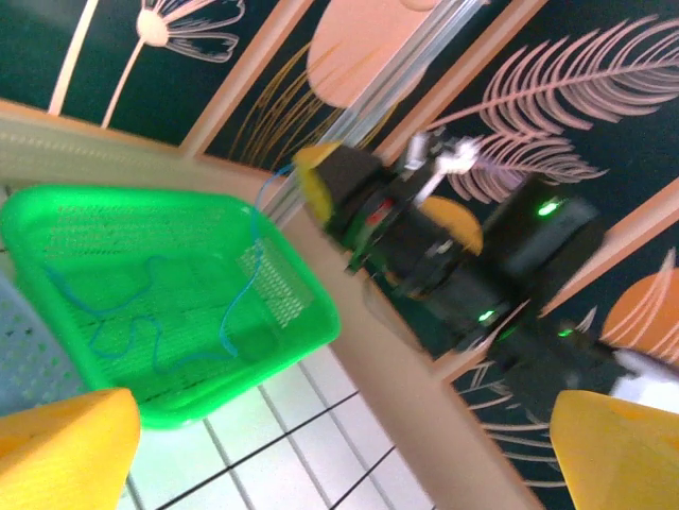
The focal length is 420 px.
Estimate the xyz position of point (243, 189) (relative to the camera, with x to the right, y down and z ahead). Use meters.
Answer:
(-0.170, -0.122, 0.758)

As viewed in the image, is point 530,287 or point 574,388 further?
point 530,287

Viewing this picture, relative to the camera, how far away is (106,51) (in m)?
0.43

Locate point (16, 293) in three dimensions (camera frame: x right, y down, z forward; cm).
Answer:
(-24.8, 2.8, 32.0)

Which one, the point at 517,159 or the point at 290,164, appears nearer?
the point at 517,159

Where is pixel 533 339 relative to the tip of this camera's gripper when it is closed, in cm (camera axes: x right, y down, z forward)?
(12.6, 1.9, 17.9)

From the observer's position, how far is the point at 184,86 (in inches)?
20.40

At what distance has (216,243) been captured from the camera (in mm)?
652

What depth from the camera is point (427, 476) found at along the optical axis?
67.3cm

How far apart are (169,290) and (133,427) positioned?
48.2cm

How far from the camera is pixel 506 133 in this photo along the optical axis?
25.39 inches

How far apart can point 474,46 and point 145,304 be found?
0.62 metres

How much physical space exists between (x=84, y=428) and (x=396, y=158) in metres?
0.71

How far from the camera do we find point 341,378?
68.3 cm

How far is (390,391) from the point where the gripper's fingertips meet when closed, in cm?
67.8

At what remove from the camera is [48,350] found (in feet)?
1.04

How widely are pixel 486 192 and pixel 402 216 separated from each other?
409mm

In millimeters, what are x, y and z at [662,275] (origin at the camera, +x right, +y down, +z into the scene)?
(427, 24, 546)

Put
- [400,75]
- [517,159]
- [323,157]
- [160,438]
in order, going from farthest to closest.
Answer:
[400,75], [517,159], [160,438], [323,157]

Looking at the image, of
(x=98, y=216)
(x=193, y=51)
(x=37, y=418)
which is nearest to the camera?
(x=37, y=418)

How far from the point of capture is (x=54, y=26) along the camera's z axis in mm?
387

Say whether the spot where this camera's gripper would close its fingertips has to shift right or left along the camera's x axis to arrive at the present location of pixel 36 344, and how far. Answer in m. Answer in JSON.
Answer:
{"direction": "left", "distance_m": 0.234}

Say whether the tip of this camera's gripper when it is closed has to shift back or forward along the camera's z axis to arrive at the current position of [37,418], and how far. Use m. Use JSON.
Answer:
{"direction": "back", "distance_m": 0.018}

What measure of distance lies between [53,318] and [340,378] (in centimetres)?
45.4

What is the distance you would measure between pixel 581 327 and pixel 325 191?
481 mm

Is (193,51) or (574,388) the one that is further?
(193,51)

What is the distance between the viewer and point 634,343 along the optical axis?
0.56 meters
